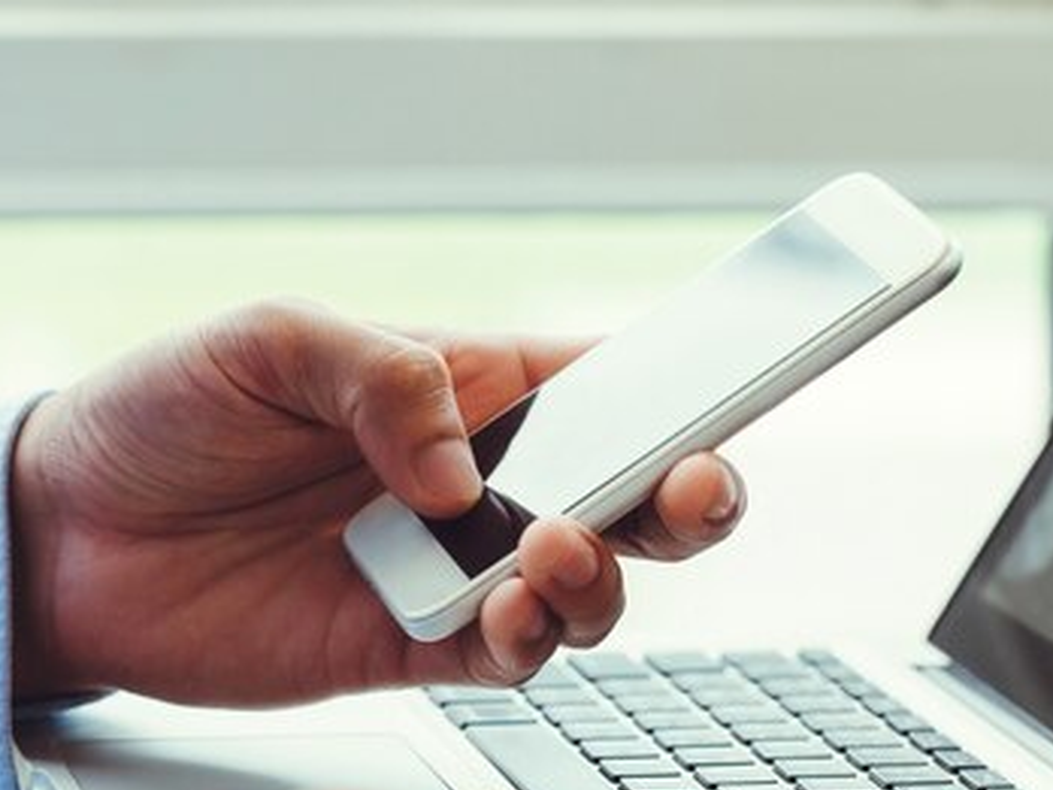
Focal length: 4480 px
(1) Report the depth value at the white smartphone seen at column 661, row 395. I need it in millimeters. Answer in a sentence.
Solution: In this image, the depth of the white smartphone seen at column 661, row 395 is roughly 837 millimeters.
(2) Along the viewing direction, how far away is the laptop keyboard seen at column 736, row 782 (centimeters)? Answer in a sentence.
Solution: Seen from the camera, the laptop keyboard seen at column 736, row 782 lies at a depth of 80.3 centimeters.
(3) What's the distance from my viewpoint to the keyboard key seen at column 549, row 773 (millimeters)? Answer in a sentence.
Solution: From the viewpoint of this photo, the keyboard key seen at column 549, row 773 is 815 millimeters away.
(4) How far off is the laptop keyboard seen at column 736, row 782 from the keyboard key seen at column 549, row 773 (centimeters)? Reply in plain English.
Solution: Straight-line distance, the keyboard key seen at column 549, row 773 to the laptop keyboard seen at column 736, row 782: 3.6 centimeters.
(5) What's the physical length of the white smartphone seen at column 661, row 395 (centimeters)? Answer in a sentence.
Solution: The longest side of the white smartphone seen at column 661, row 395 is approximately 12.4 centimeters.
